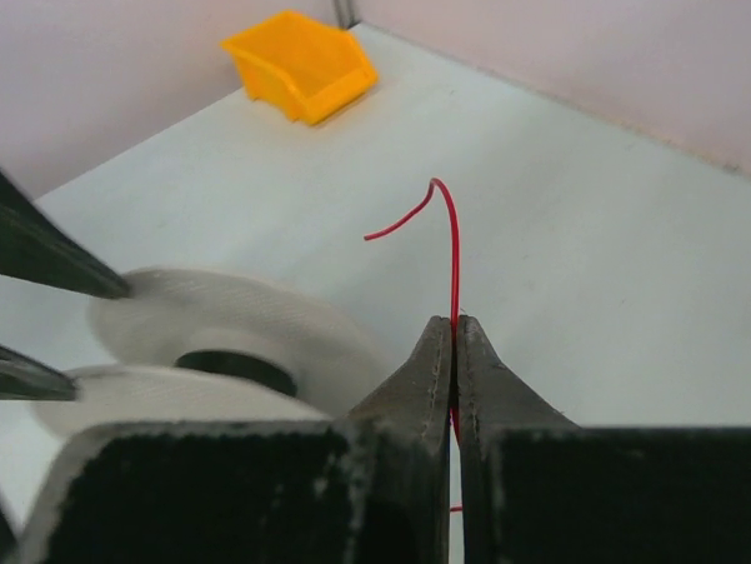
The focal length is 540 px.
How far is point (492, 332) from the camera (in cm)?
48.9
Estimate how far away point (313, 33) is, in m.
0.737
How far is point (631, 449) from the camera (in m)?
0.034
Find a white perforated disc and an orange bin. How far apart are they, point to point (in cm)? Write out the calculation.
White perforated disc: at (126, 394), depth ≈ 25.5 cm
Orange bin: at (303, 64), depth ≈ 75.5 cm
Offset in the image plane ≈ 35.1 cm
Depth offset = 75.5 − 25.5 = 50.0 cm
Distance = √(offset in the image plane² + depth offset²) = √(35.1² + 50.0²) = 61.1 cm
